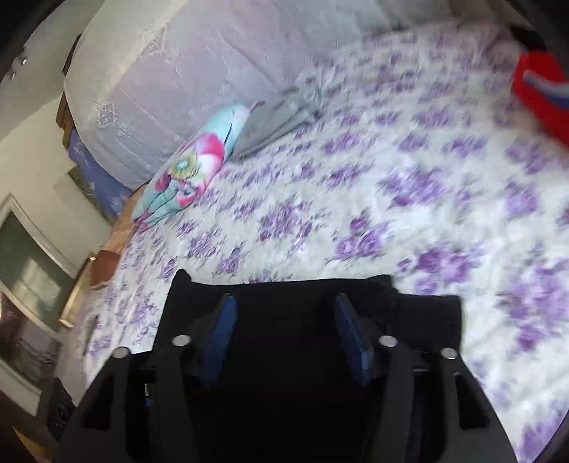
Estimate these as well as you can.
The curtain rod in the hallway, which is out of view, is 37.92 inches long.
Prompt: By how much does the camera's distance to the spot at pixel (x=419, y=220) exceed its distance to the point at (x=427, y=313)? Answer in m.
Response: 0.048

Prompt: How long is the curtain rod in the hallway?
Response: The curtain rod in the hallway is 37.92 inches long.

Prompt: The spot at pixel (x=323, y=317): more than 0.1 m from the lens or not? Write 1 for yes and 0 for no.
Response: 1

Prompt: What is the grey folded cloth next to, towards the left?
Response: A colourful tie-dye cloth

Prompt: how far away is the spot at pixel (x=392, y=72) from the camera in this shot
Answer in m.
Response: 0.355

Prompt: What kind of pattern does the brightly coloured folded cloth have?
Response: It has a swirling tie-dye pattern in pink, aqua, yellow and white.

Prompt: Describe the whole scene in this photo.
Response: A bed is covered with a white sheet that has a purple floral print, and a large piece of black fabric lies across the front of it. Farther back are a folded tie-dye cloth, a grey cloth and a pale pillow or cushion, with something red at the right edge. The black parts of a gripper can be seen along the bottom.

Prompt: From the camera's point of view, is the spot at pixel (x=430, y=293) or the spot at pixel (x=273, y=191) farther away?
Response: spot at pixel (x=273, y=191)

